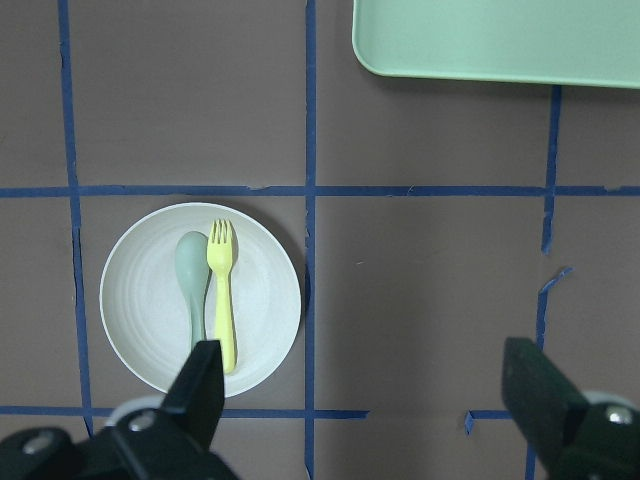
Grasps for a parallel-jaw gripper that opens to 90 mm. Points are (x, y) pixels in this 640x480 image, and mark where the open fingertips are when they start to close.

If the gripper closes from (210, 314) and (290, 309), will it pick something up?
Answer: No

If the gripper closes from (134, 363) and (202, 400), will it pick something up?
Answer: No

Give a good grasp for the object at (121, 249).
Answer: [[164, 288], [249, 285]]

